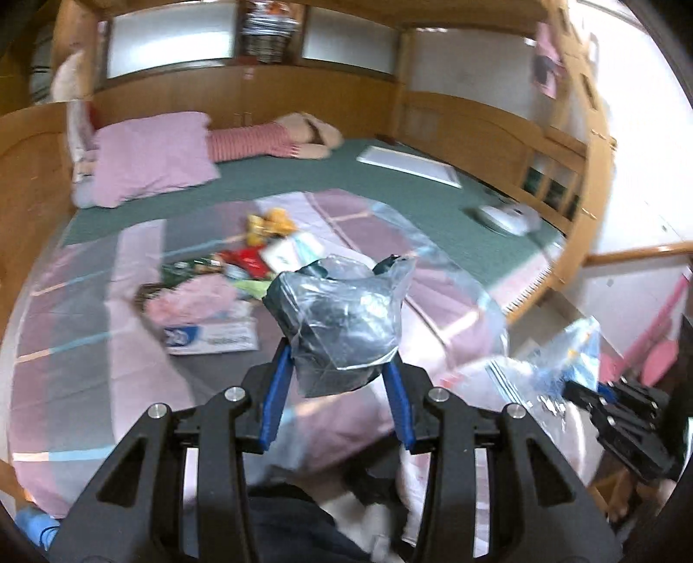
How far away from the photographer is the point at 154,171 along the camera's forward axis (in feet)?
2.323

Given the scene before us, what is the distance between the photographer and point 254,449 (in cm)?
6.1

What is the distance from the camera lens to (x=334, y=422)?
12.01 inches

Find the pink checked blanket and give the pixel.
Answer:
(87, 346)

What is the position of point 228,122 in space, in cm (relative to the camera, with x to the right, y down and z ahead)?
(-59.5, -85.7, 120.1)

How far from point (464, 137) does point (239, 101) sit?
129.2 cm

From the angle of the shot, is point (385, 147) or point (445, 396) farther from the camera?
point (385, 147)

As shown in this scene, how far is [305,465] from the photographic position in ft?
0.901

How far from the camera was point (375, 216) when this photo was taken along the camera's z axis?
717 millimetres

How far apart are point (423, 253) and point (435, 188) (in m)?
0.577

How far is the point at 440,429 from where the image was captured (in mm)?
60

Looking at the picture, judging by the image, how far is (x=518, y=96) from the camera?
3.005 feet

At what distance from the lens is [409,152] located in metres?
1.511

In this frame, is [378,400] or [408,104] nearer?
[378,400]

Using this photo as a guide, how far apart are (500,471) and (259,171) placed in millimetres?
1060

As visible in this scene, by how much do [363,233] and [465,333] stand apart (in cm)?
34.0

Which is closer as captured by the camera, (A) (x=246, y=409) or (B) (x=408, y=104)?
(A) (x=246, y=409)

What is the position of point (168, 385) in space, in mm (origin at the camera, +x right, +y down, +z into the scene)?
(-230, 147, 292)
